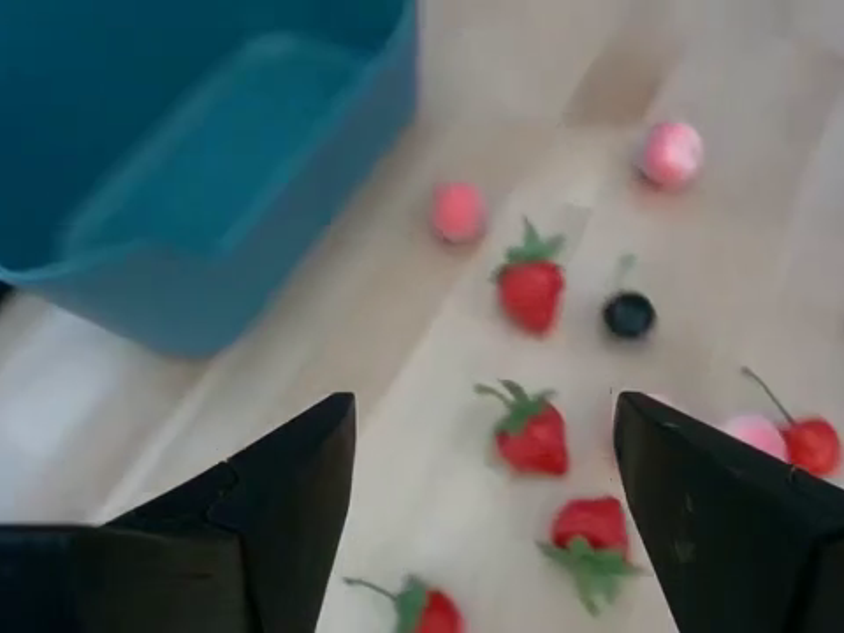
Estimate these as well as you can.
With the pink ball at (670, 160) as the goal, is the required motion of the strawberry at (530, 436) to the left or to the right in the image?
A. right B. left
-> A.
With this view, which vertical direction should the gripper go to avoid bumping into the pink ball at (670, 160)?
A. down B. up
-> A.
